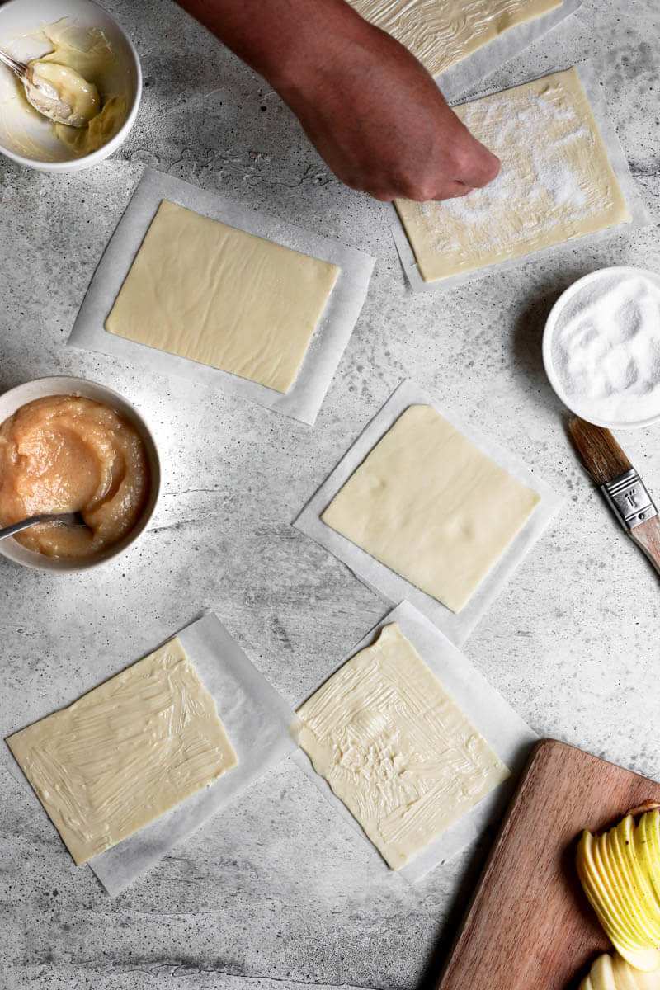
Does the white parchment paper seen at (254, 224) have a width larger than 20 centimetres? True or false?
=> false
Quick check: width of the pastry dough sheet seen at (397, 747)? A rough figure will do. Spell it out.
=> nine centimetres
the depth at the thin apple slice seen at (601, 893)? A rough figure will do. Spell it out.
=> sixty centimetres
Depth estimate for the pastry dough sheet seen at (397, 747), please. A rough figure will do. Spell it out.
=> sixty-three centimetres
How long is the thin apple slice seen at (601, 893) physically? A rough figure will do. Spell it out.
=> seven centimetres
